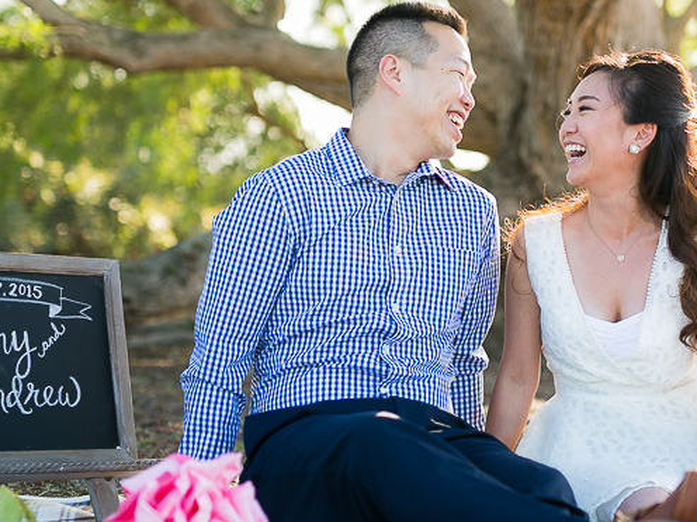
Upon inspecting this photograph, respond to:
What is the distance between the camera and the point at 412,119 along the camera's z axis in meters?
3.42

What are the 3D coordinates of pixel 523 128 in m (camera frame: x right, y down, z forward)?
(1.16, -0.88, 7.65)

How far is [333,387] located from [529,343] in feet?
2.51

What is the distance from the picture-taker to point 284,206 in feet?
10.8

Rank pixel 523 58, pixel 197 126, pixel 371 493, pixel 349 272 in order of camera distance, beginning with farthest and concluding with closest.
1. pixel 197 126
2. pixel 523 58
3. pixel 349 272
4. pixel 371 493

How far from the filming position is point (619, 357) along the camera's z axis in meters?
3.43

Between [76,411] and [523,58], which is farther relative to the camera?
[523,58]

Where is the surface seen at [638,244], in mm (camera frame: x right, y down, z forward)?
(898, -48, 3545)

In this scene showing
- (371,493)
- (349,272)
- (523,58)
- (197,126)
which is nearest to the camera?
(371,493)

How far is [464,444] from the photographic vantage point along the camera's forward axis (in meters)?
3.04

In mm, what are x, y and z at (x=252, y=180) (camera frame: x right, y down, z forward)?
(-265, -226, 3273)

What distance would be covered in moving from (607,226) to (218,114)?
887 centimetres

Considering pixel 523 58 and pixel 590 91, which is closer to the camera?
pixel 590 91

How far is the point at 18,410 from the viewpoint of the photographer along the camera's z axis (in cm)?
360

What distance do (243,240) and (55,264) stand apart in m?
0.75

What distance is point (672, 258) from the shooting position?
3.43m

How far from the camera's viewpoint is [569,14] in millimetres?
7012

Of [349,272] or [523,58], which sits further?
[523,58]

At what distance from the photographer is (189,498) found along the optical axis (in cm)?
253

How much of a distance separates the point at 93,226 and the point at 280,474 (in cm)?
992

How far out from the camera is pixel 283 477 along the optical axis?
2.96 metres

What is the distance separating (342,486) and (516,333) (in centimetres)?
103

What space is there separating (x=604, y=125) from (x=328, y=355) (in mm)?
1102
